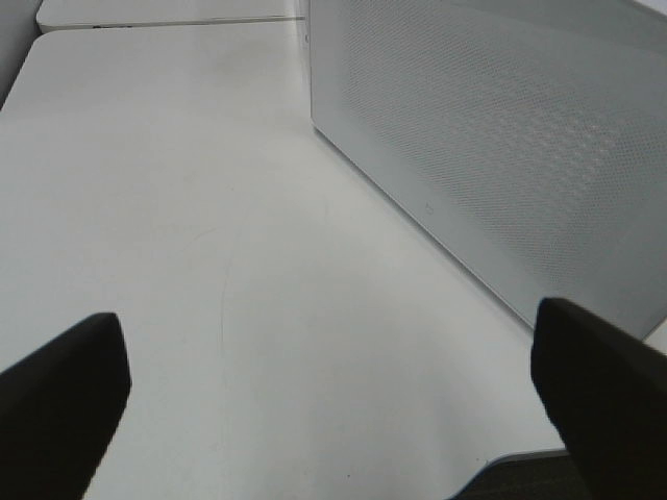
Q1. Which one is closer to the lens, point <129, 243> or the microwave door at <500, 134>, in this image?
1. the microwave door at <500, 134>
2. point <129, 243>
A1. 1. the microwave door at <500, 134>

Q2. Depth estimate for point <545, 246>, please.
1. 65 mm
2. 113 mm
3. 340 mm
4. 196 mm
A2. 3. 340 mm

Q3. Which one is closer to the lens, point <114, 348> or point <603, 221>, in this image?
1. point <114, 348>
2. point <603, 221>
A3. 1. point <114, 348>

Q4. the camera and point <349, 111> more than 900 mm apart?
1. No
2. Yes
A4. 1. No

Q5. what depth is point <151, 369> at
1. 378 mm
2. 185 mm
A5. 1. 378 mm

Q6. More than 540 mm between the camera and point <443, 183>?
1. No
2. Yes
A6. 1. No

